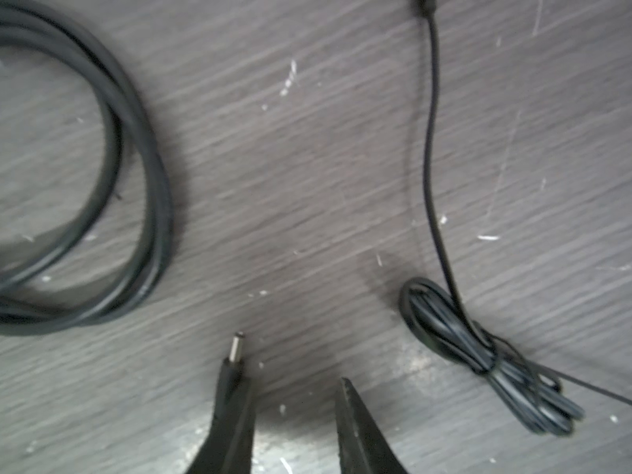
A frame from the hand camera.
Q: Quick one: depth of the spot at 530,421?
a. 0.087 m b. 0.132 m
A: a
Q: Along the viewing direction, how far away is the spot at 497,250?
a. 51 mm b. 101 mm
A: b
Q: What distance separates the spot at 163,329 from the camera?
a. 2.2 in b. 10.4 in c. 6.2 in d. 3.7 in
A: d
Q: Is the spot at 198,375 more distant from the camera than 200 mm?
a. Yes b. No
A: b
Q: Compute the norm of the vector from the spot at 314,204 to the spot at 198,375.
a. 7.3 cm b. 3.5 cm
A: a
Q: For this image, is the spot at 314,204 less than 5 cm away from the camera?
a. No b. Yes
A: a
